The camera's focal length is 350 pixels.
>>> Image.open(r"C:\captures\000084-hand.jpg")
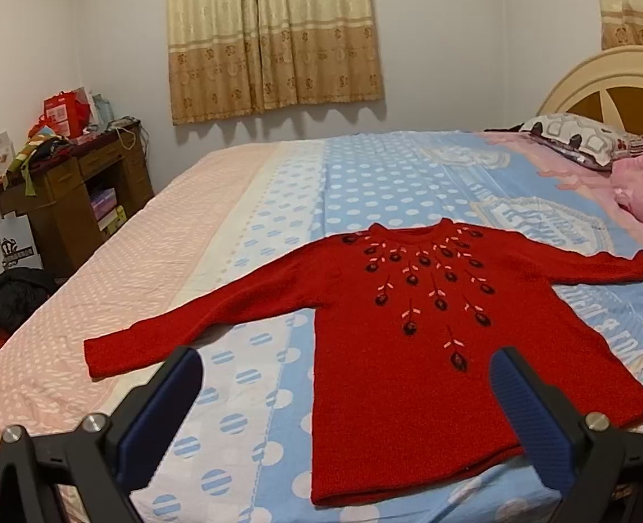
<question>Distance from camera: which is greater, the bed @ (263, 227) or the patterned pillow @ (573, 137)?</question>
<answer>The patterned pillow.</answer>
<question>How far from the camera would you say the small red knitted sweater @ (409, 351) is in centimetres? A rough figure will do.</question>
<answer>39 centimeters.</answer>
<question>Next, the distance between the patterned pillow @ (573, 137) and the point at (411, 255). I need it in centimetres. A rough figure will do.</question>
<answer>105 centimeters.</answer>
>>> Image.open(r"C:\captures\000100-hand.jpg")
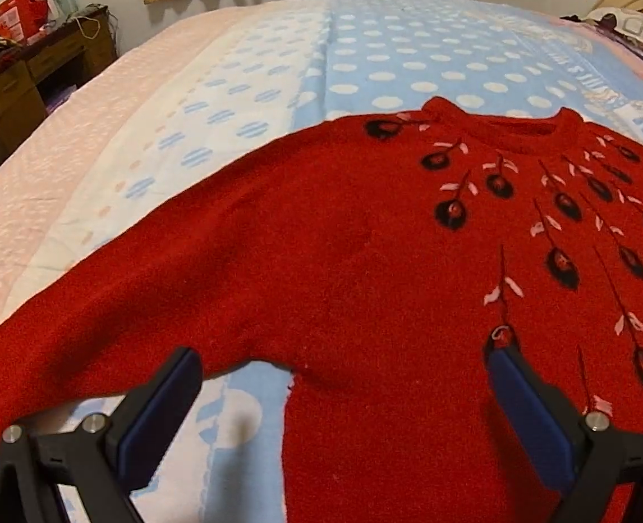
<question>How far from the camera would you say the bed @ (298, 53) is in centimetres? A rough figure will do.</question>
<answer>43 centimeters.</answer>
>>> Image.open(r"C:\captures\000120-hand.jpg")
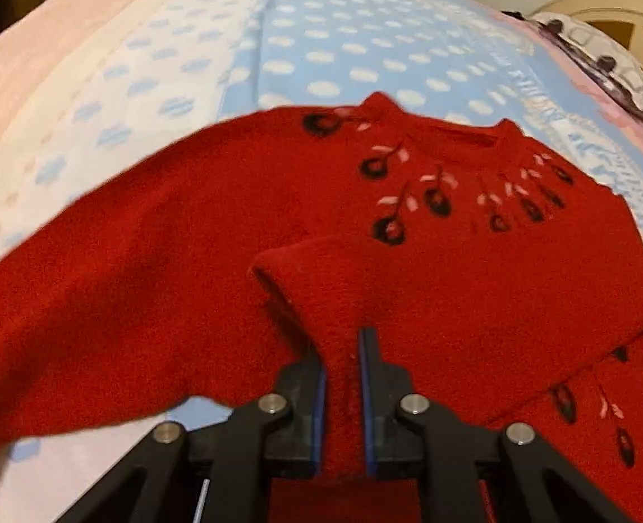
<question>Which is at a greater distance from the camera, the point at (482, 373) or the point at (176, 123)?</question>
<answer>The point at (176, 123).</answer>
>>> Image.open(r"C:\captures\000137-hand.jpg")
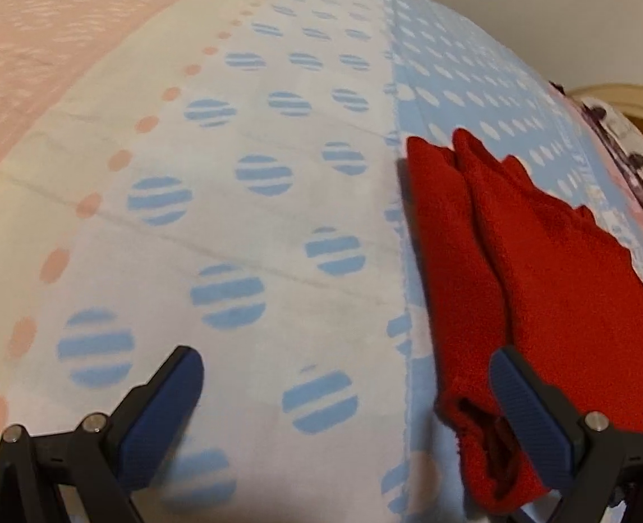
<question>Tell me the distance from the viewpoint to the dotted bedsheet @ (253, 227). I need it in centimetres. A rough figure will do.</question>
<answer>15 centimeters.</answer>
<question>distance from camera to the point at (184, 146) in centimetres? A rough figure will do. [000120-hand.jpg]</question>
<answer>20 centimeters.</answer>
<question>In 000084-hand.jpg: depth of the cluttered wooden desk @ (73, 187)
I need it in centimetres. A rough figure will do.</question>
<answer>151 centimeters.</answer>
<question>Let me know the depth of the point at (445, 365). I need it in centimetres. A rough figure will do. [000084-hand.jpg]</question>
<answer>36 centimeters.</answer>
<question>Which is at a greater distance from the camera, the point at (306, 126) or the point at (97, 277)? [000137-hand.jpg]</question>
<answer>The point at (306, 126).</answer>
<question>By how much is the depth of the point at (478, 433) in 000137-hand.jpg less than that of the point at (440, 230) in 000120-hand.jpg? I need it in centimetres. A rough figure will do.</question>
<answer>8 centimeters.</answer>
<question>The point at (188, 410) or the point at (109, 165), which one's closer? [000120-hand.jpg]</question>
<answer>The point at (188, 410).</answer>
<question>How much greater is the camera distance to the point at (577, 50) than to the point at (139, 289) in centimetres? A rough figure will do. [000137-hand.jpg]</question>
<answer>120 centimeters.</answer>
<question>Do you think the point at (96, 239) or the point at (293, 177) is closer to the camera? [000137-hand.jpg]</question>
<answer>The point at (96, 239).</answer>
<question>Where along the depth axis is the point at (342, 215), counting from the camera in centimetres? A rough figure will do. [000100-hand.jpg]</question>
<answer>20 centimeters.</answer>
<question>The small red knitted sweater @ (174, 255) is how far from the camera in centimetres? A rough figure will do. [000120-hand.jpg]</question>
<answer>17 centimeters.</answer>
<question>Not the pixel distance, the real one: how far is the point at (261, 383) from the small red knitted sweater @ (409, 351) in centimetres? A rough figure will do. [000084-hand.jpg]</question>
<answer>18 centimeters.</answer>
